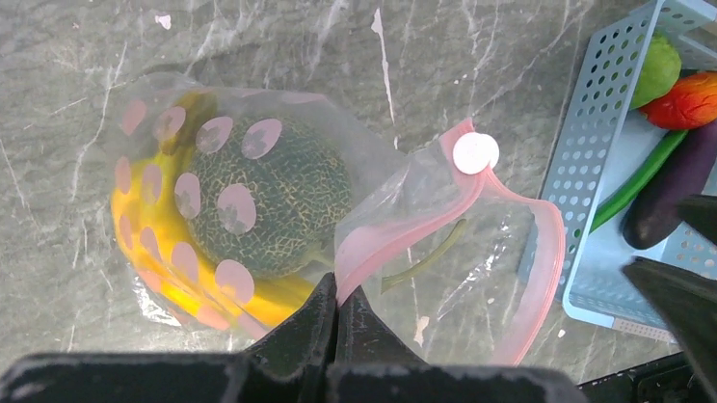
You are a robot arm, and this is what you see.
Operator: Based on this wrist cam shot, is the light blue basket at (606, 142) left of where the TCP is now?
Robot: No
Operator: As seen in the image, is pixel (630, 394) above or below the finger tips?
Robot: Below
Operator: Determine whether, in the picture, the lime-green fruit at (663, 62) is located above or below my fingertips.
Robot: Above
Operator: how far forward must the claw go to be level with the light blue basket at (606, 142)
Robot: 212 mm
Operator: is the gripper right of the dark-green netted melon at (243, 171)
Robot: Yes
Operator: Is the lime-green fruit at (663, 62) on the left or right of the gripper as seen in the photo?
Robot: Right
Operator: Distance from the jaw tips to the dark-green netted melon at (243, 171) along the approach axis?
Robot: 114 mm
